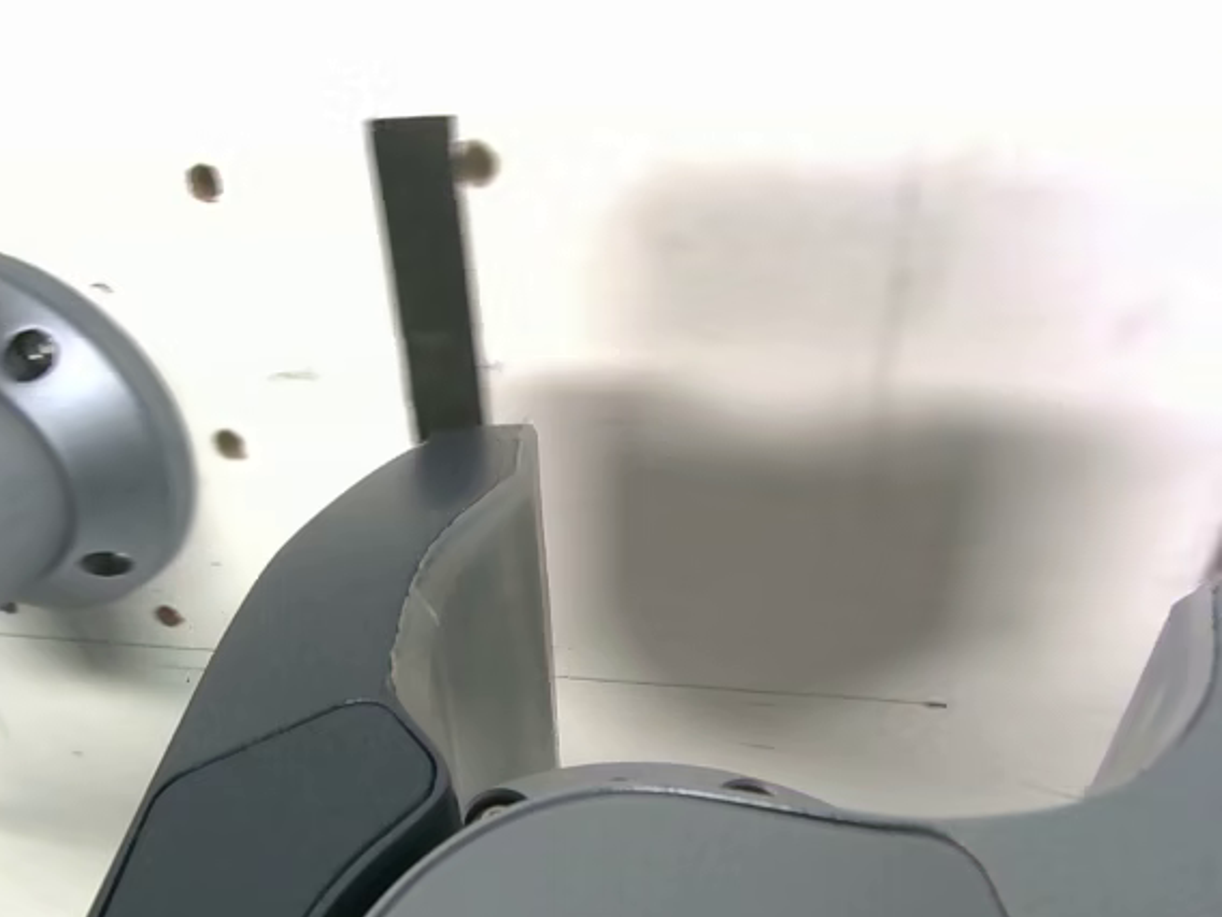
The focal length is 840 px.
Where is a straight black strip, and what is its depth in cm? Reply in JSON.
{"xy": [411, 149], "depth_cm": 17.8}
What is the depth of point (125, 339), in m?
0.21
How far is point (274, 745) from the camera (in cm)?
7.1
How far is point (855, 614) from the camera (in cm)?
21.7
